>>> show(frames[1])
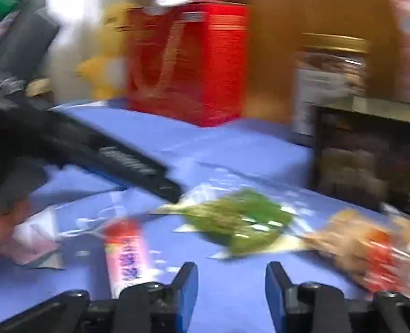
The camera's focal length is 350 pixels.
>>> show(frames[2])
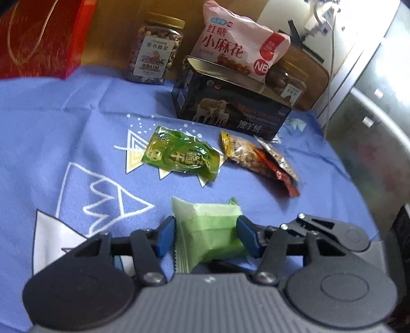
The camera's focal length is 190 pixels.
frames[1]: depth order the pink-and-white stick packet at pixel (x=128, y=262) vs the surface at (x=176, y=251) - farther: the surface at (x=176, y=251)
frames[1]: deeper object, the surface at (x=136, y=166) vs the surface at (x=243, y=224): the surface at (x=243, y=224)
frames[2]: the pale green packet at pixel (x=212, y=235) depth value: 135 mm
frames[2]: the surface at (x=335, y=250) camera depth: 74 mm
